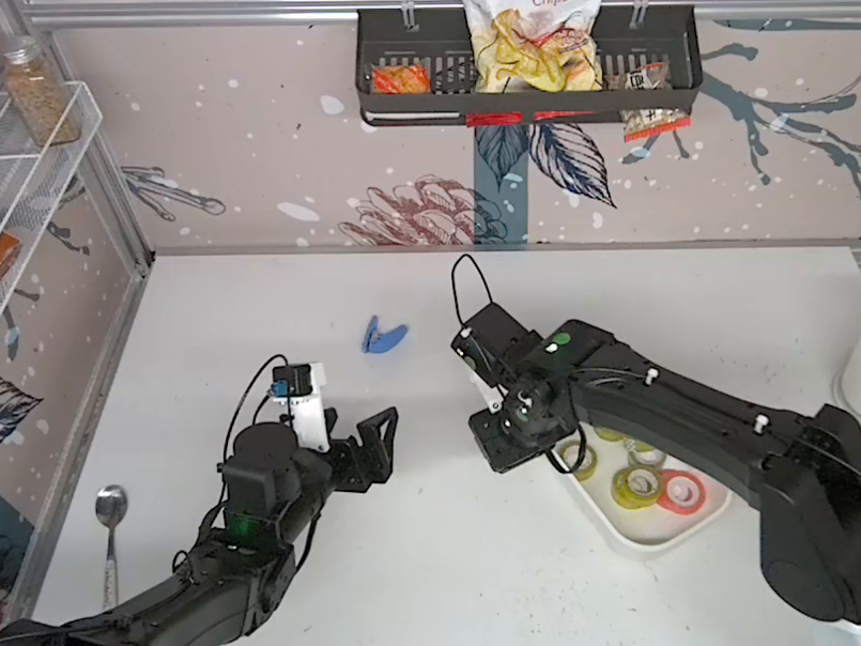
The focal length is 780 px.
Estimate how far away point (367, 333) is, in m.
1.101
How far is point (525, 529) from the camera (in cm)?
92.9
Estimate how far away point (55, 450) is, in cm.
105.1
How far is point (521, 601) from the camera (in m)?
0.875
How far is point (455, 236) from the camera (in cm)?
126.3
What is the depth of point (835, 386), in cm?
103.8
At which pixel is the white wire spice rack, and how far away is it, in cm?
(21, 154), 89.6 cm
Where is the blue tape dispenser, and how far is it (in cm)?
(378, 343), 108.9 cm
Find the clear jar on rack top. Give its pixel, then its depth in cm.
(35, 87), 85.4 cm
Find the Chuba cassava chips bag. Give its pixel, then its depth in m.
(529, 35), 0.876 m
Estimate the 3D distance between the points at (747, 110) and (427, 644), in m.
0.836
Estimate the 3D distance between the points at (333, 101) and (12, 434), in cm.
59.3
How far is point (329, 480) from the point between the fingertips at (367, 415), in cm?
12.2
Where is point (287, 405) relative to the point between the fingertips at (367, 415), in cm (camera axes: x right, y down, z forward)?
-6.2, -2.6, -12.2
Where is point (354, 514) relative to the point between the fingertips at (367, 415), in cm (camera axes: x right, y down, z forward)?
-2.4, 12.9, 6.1
